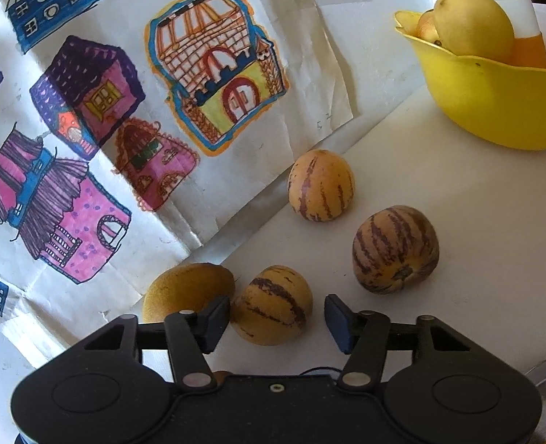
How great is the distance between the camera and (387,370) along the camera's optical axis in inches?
4.57

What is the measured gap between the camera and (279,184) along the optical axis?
0.718 feet

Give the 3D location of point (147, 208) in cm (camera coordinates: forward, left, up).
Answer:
(16.1, 8.0, 0.9)

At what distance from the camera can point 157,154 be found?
6.02 inches

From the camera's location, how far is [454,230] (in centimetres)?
15.4

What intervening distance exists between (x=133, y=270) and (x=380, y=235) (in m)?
0.16

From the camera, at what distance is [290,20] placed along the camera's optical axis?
0.15 meters

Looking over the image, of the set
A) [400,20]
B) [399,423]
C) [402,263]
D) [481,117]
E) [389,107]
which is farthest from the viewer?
[389,107]

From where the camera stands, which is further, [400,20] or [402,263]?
[400,20]

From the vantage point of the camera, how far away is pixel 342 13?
176 mm

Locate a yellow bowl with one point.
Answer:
(492,95)

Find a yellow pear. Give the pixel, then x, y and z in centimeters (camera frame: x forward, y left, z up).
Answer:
(187, 289), at (16.1, 5.4, -4.2)

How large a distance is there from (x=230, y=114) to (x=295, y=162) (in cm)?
5.9

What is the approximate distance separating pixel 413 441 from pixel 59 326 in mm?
228

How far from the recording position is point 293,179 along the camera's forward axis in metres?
0.19

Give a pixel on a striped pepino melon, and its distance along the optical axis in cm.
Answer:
[272,306], 12.3 cm

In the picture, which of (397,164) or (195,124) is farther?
(397,164)

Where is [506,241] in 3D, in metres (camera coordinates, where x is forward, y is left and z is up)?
(0.130, -0.154, -0.011)

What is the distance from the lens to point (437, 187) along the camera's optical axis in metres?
0.18

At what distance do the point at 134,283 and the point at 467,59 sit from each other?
274 millimetres
